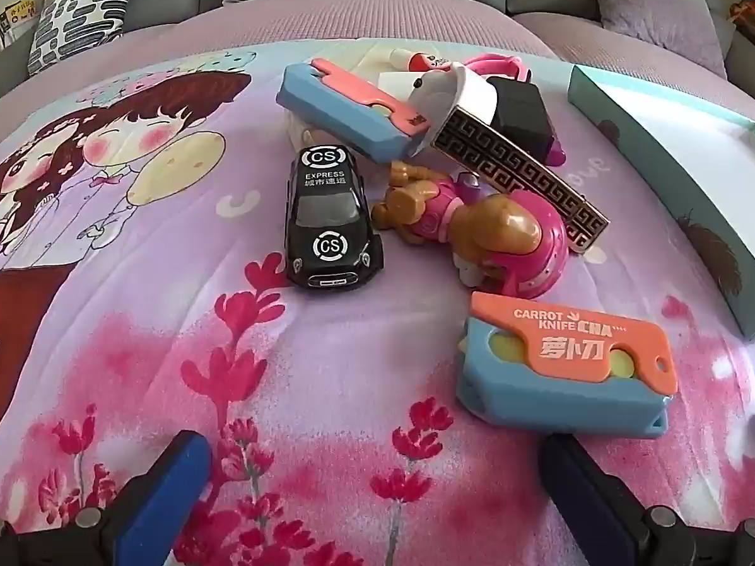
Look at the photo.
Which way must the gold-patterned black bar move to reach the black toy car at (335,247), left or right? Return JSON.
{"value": "left"}
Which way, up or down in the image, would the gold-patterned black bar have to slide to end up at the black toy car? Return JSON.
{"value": "down"}
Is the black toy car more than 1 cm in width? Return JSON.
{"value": true}
